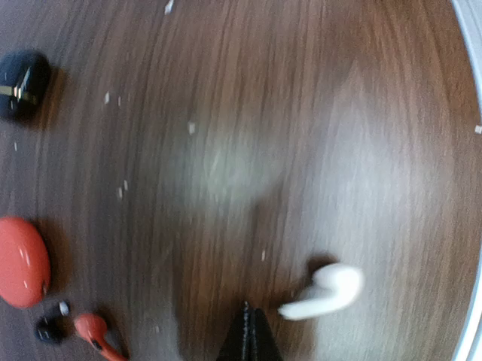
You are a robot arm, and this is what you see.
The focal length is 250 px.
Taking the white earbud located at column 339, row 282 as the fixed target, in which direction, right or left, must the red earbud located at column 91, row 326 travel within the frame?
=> Right.
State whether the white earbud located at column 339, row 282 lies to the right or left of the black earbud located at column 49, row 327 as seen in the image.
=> Right.
